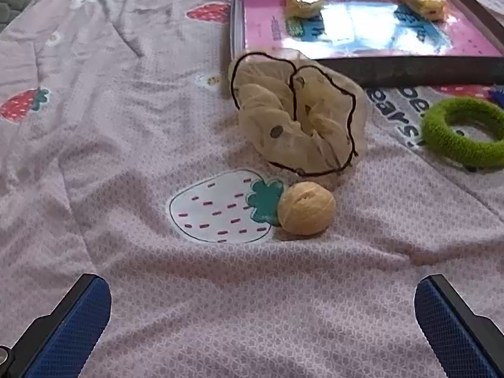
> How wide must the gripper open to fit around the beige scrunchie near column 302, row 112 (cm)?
10.7 cm.
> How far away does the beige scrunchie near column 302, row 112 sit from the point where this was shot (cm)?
25.7 cm.
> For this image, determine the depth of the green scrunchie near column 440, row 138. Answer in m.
0.236 m.
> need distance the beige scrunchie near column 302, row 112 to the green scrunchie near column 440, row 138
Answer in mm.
101 mm.
